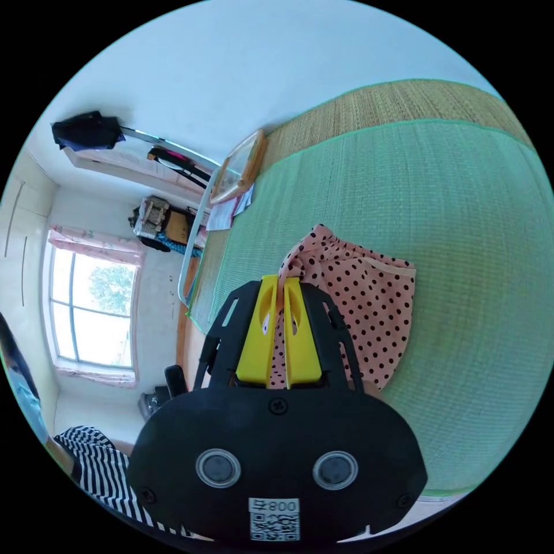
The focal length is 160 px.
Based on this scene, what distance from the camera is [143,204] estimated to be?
1.792 m

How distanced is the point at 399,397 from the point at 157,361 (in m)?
4.658

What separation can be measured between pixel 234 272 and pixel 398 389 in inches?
28.17

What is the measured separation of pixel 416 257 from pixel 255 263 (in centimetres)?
51.7

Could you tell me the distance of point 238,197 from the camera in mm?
828

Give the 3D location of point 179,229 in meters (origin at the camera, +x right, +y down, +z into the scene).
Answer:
(-1.728, -0.894, 2.389)

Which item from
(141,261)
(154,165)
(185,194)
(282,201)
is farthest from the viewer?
(141,261)

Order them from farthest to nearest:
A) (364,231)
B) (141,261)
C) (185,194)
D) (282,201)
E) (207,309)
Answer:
(141,261)
(185,194)
(207,309)
(282,201)
(364,231)

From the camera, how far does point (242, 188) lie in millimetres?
762

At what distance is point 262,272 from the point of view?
0.571 meters

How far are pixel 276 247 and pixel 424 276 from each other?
0.439 m

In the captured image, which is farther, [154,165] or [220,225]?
[154,165]

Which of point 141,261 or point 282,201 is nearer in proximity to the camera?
point 282,201

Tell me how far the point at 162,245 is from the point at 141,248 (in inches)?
20.59

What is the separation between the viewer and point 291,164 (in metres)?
0.564

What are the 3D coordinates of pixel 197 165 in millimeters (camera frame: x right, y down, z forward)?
(-744, -1049, 1121)

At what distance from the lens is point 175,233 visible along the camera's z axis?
235.5cm

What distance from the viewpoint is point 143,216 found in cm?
181.8

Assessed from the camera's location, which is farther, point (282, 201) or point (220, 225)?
point (220, 225)

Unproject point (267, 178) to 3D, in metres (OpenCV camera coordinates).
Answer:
(-0.062, -0.491, 0.673)

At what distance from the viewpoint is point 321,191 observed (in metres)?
0.441

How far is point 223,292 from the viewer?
2.484 ft

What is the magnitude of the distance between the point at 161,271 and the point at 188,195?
1.791m
